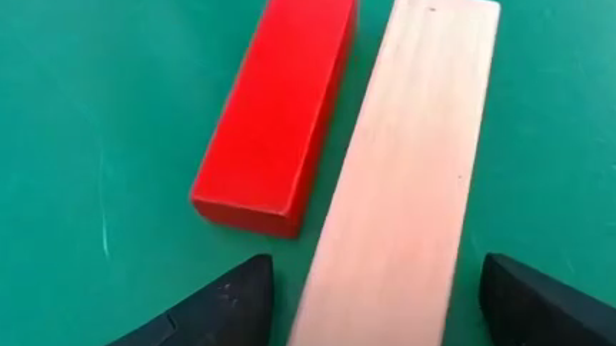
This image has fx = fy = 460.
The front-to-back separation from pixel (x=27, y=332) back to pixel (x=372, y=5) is 3.6 cm.
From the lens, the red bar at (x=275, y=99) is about 11.0 cm away.
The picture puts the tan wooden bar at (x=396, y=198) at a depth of 9.0 cm.
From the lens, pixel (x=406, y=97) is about 10.0 cm away.
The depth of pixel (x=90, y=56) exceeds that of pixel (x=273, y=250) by 3.3 cm.
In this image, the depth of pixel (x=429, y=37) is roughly 10.7 cm.
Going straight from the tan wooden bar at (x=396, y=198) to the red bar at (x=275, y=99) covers 3.9 cm.
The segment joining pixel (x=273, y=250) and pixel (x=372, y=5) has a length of 8.2 cm.
